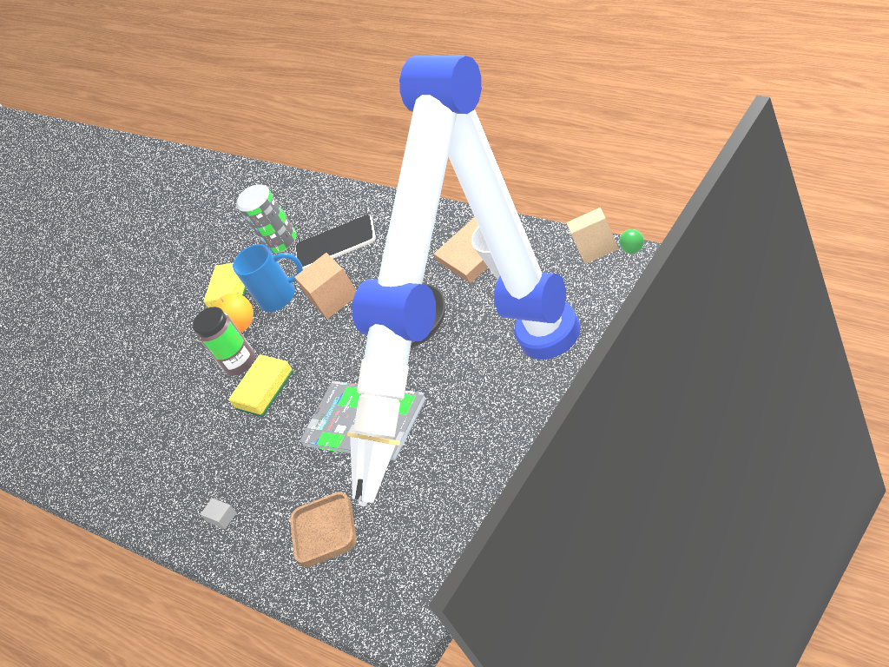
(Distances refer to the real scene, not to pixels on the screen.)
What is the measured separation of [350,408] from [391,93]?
1.754 metres

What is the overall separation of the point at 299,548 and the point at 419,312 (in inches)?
19.74

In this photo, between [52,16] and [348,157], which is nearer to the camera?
[348,157]

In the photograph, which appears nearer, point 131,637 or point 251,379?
point 251,379

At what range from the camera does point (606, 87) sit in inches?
144.06

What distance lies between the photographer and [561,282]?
227.9 centimetres

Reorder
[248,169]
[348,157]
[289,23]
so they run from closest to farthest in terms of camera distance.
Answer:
[248,169] → [348,157] → [289,23]

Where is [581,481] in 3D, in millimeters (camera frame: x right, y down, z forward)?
(168, 182, 1826)

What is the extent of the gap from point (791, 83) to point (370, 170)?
1.071 m

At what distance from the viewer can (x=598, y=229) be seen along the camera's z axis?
7.820 ft

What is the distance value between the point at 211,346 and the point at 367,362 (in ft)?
2.046

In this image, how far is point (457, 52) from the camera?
398.8cm

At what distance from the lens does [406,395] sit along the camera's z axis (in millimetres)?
2373

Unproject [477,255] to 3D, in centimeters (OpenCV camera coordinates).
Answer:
(5.6, -13.1, 250.6)

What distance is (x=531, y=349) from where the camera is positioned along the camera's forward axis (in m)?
2.313

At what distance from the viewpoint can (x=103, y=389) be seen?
8.813 feet

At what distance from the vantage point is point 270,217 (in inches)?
105.77
